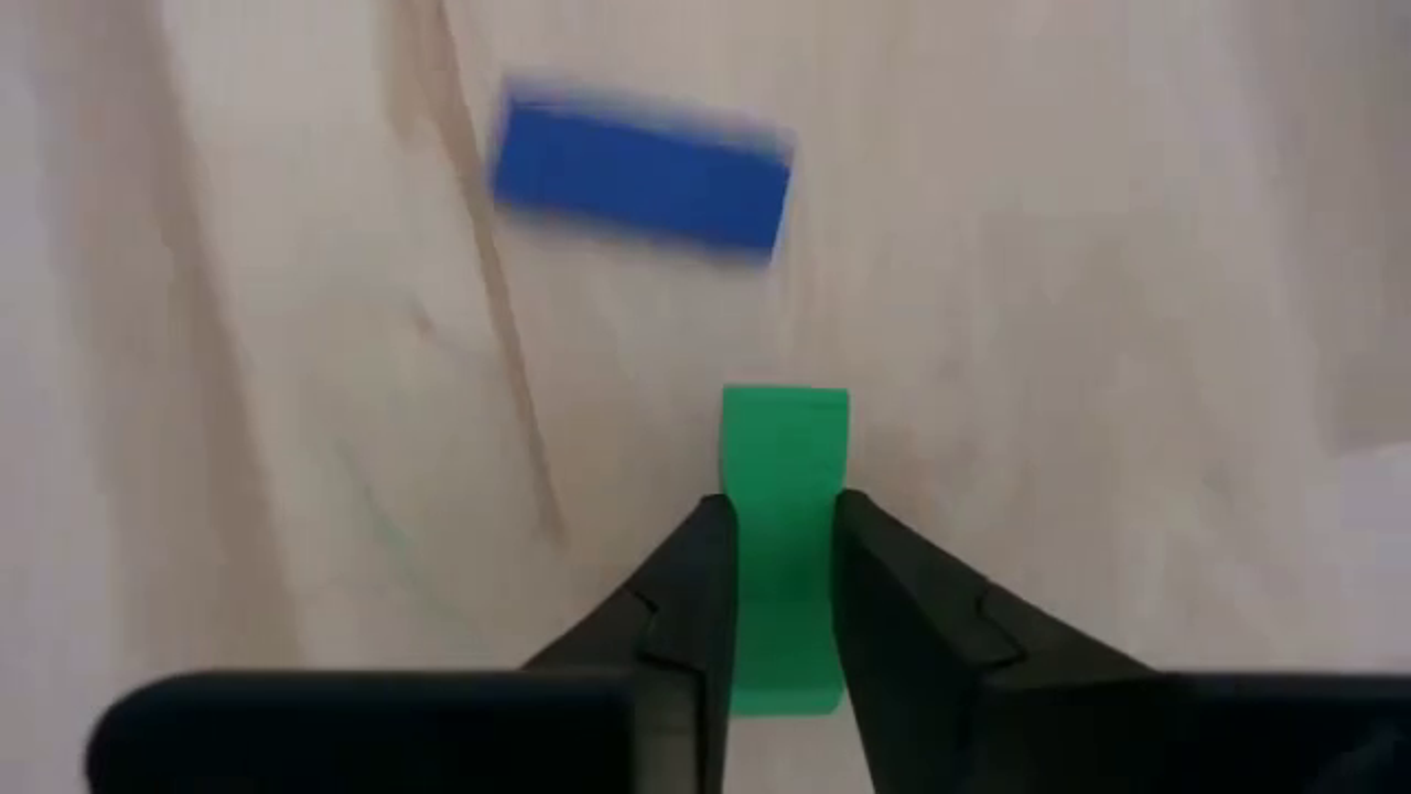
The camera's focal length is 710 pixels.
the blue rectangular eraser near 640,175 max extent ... 5.0 cm
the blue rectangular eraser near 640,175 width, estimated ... 2.3 cm
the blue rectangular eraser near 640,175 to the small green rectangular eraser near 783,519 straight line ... 6.2 cm
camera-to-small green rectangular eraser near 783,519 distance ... 10.1 cm
